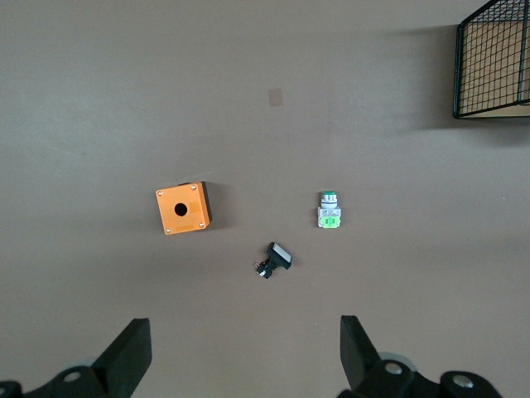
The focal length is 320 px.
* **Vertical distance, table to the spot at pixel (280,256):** 30 mm
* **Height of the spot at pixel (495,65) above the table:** 56 mm
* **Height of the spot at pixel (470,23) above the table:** 15 mm
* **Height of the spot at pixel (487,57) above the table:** 38 mm
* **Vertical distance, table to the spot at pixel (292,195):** 0 mm
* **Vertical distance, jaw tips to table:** 433 mm
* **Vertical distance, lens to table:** 585 mm
